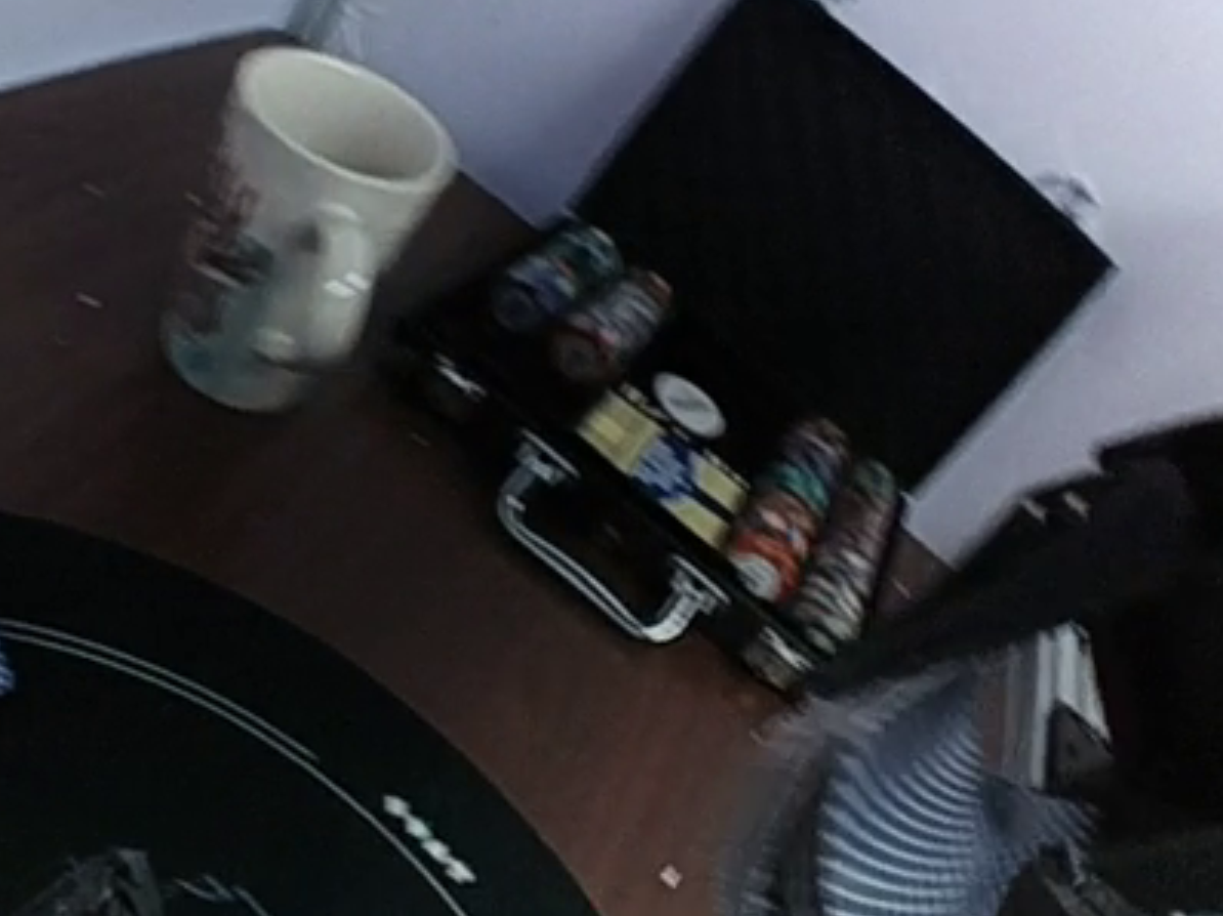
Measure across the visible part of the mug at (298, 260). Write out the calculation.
True size ≈ 15.8 cm
Opposite edges: (249, 409), (363, 68)
Size in pixels = √((363 - 249)² + (409 - 68)²) = 360 px
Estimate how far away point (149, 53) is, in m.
0.605
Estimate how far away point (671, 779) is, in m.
0.430
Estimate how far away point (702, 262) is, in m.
0.667
